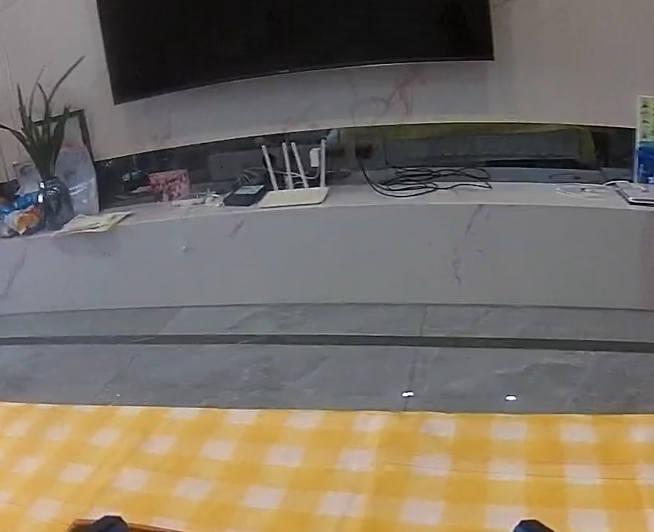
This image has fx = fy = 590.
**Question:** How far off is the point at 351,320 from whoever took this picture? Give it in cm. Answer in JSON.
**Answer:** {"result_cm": 169}

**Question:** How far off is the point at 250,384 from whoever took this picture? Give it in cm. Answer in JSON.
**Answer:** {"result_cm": 143}

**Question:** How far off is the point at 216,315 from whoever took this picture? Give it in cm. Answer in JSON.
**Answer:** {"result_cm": 183}

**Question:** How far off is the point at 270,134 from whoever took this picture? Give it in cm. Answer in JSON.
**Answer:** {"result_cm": 192}

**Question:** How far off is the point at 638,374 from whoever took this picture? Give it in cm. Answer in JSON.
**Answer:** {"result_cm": 126}

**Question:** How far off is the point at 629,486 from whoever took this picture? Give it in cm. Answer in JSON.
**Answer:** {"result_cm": 40}

